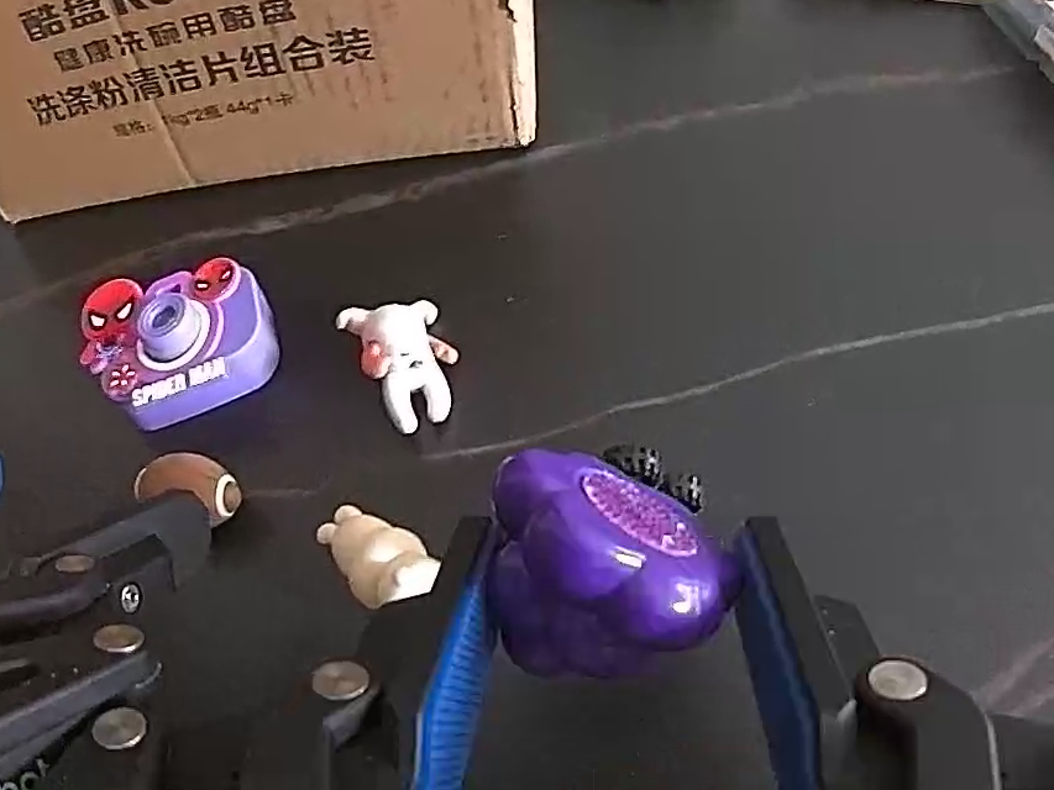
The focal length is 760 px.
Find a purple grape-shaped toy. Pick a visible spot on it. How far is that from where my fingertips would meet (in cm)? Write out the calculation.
Where the fingertips would meet: at (624, 540), depth ≈ 12.9 cm
Purple grape-shaped toy: at (608, 578), depth ≈ 9.4 cm
Forward = object depth - fingertip depth = 9.4 - 12.9 = -3.5 cm
Right of the fingertips ≈ -0.2 cm
Down from the fingertips ≈ -0.5 cm
Total distance = sqrt(forward^2 + right^2 + down^2) = sqrt((-3.5)^2 + (-0.2)^2 + (-0.5)^2) = 3.5 cm
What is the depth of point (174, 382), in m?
0.182
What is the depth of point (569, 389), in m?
0.204
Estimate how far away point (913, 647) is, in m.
0.158
